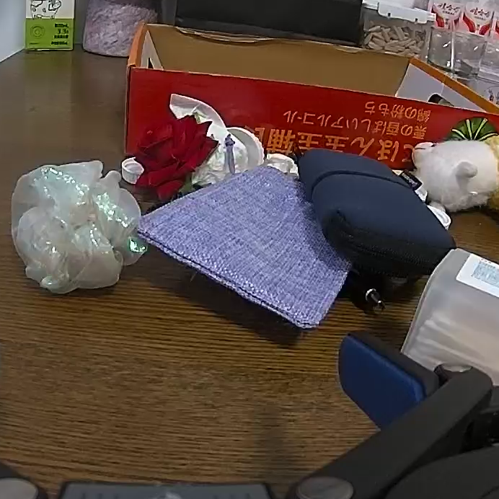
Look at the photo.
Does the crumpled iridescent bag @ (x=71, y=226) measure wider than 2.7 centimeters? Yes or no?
yes

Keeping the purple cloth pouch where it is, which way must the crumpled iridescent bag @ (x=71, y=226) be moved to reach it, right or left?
right

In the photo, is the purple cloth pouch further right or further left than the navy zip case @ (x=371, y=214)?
left

